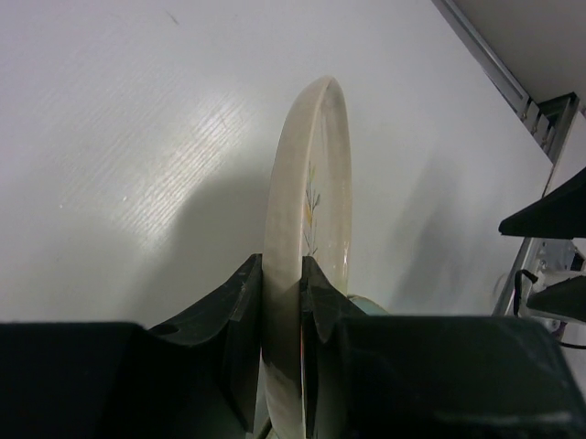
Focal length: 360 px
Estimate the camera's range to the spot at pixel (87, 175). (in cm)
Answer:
26.8 centimetres.
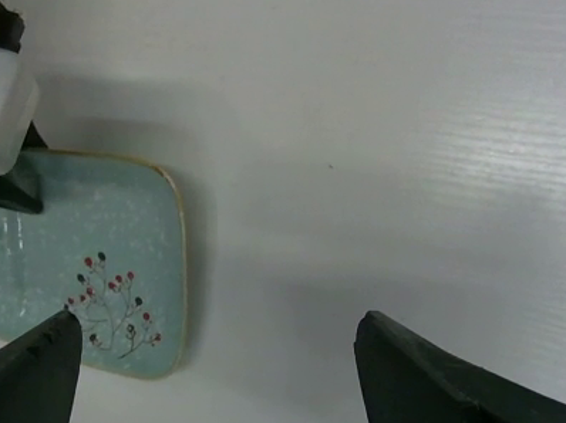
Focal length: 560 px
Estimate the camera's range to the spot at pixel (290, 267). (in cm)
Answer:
30.2 centimetres.
